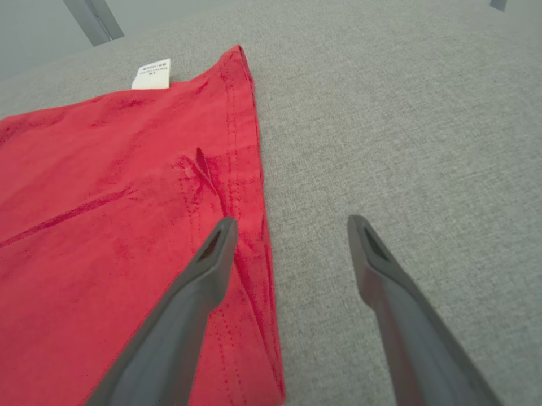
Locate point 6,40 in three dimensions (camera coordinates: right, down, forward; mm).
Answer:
(-557, -343, 569)

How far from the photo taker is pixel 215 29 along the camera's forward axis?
27.7 centimetres

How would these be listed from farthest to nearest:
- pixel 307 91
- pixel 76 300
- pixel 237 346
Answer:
1. pixel 307 91
2. pixel 76 300
3. pixel 237 346

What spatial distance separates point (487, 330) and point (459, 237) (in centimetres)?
3.6

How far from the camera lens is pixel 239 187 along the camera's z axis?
144mm

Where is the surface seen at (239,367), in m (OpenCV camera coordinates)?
(-0.012, 0.062, 0.104)

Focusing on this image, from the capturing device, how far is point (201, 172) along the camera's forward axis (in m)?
0.146

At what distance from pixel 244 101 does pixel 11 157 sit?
17.1 centimetres

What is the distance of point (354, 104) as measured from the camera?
0.169 metres

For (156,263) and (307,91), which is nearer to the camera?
(156,263)

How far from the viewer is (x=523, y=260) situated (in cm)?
10.1

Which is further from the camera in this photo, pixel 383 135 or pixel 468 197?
pixel 383 135

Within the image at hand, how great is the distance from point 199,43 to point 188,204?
0.192m

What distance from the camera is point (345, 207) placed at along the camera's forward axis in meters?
0.130

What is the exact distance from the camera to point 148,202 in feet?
0.487

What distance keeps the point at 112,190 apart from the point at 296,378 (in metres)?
0.134

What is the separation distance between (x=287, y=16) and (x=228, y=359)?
293 mm

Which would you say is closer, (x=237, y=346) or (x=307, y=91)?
(x=237, y=346)

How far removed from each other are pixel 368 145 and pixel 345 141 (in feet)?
0.041

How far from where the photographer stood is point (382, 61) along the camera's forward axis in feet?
0.631

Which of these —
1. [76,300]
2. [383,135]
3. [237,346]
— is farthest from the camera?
[383,135]

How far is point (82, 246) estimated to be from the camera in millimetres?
142

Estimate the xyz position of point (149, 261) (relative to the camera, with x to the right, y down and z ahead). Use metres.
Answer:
(-0.057, 0.027, 0.132)
